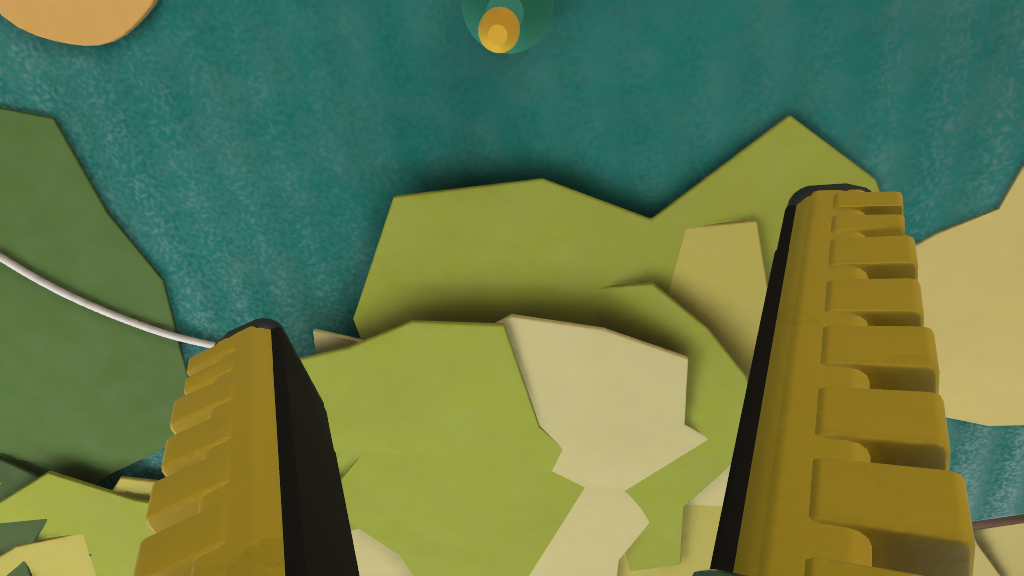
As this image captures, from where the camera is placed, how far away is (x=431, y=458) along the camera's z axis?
0.758 meters

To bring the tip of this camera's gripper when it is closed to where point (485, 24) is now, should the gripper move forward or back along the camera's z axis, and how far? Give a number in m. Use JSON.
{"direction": "forward", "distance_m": 0.192}

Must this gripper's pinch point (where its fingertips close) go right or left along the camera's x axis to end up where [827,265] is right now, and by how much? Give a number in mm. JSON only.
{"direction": "right", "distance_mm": 44}

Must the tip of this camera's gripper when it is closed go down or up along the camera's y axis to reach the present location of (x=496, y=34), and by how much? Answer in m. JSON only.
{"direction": "up", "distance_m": 0.136}

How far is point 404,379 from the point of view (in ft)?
2.219

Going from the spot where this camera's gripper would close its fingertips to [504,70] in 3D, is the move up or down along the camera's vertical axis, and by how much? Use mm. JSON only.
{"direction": "up", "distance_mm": 198}

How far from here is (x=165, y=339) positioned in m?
0.721

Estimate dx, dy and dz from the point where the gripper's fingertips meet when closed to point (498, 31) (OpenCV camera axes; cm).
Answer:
(-1.1, -13.7, 18.9)

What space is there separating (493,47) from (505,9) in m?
0.021

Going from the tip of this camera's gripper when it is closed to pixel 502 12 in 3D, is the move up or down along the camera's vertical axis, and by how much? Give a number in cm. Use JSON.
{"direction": "up", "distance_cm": 14.9}

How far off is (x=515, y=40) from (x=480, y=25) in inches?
0.78

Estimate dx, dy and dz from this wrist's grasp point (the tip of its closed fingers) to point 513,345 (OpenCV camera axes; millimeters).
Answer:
(-3, 54, 515)

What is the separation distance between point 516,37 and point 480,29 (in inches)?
0.76

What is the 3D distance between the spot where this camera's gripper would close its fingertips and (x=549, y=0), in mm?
360

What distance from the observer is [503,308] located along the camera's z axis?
660 millimetres

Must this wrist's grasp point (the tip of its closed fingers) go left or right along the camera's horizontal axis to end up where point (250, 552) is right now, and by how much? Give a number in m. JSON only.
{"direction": "left", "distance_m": 0.037}

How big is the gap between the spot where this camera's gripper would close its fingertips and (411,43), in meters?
0.481

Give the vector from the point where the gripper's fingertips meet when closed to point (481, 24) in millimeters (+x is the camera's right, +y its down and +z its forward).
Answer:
(-20, -144, 196)

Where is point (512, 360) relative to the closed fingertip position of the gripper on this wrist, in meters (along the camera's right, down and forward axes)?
(-0.004, 0.069, 0.519)

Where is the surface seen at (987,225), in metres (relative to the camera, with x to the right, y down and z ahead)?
(0.462, -0.061, 0.621)
